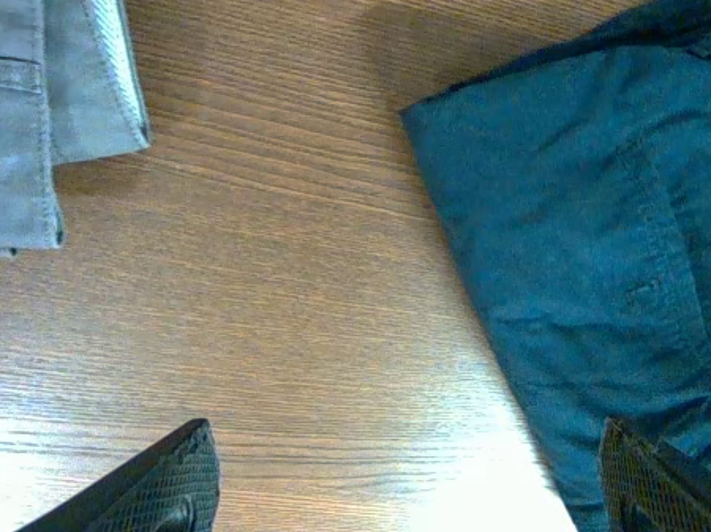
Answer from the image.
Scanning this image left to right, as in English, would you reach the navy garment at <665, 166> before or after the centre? after
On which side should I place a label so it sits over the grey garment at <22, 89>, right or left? left
